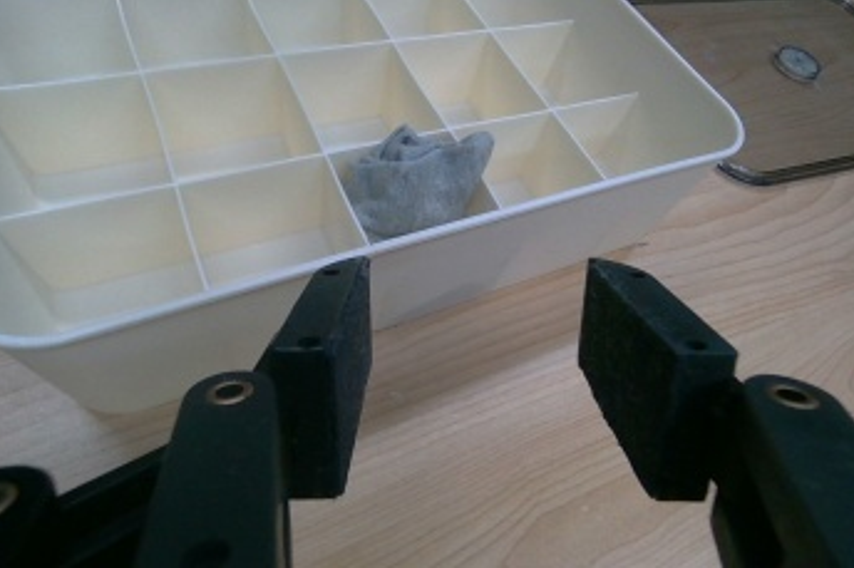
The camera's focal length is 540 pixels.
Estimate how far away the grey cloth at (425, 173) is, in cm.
21.7
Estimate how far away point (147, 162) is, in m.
0.25
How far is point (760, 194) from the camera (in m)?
0.33
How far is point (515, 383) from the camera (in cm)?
23.3
